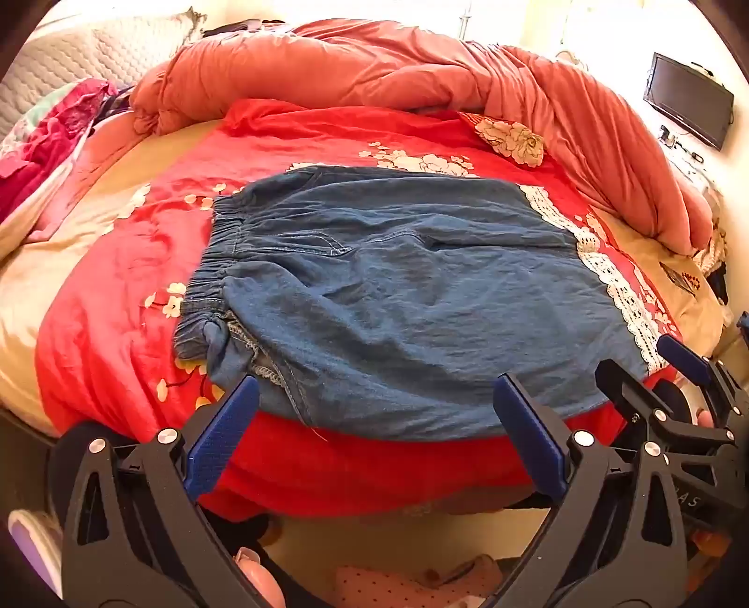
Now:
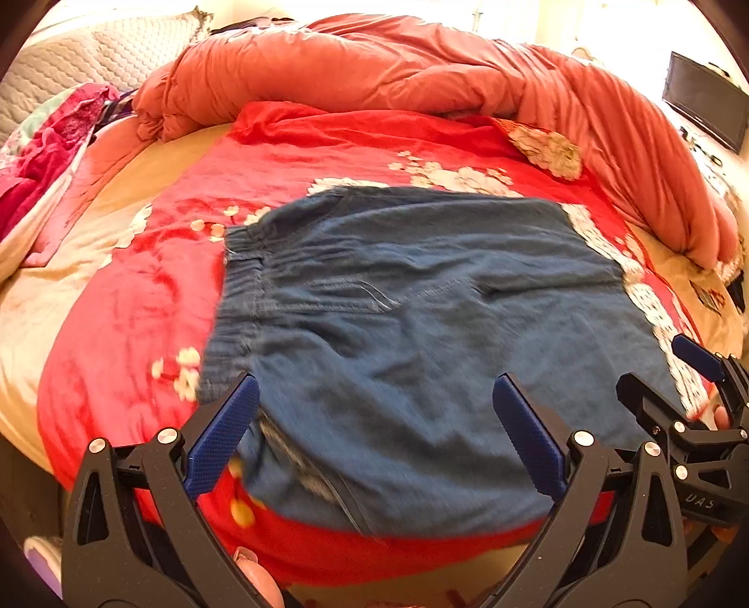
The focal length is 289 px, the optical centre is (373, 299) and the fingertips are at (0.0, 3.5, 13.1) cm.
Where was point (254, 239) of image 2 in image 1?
[237, 205]
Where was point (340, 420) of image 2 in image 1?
[291, 321]
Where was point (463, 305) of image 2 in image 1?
[405, 248]
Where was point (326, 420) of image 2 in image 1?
[280, 320]
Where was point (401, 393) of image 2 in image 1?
[345, 308]
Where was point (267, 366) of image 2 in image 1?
[239, 284]
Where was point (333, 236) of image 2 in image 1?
[301, 201]
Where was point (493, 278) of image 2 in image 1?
[437, 232]
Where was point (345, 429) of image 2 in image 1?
[295, 327]
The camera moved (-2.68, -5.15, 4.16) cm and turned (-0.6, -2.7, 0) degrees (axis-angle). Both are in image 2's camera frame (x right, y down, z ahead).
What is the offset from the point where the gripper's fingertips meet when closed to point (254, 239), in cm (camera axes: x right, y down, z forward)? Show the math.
In image 1: (237, 205)
Lens distortion: too large to triangulate
Depth by eye ≈ 24.5 cm
Right of the camera ≈ -10.9 cm
Down from the camera ≈ -5.5 cm
From the fingertips = (right, down, depth) - fingertips = (-10.9, -5.5, 24.5) - (0.0, 3.5, 13.1) = (-10.9, -9.0, 11.4) cm
Between the fingers? no
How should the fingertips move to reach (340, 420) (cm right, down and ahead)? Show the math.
In image 1: (291, 321)
Lens distortion: too large to triangulate
Depth by eye ≈ 14.1 cm
Right of the camera ≈ -1.8 cm
Down from the camera ≈ 6.4 cm
From the fingertips = (right, down, depth) - fingertips = (-1.8, 6.4, 14.1) - (0.0, 3.5, 13.1) = (-1.8, 2.9, 1.0) cm
Between the fingers? no
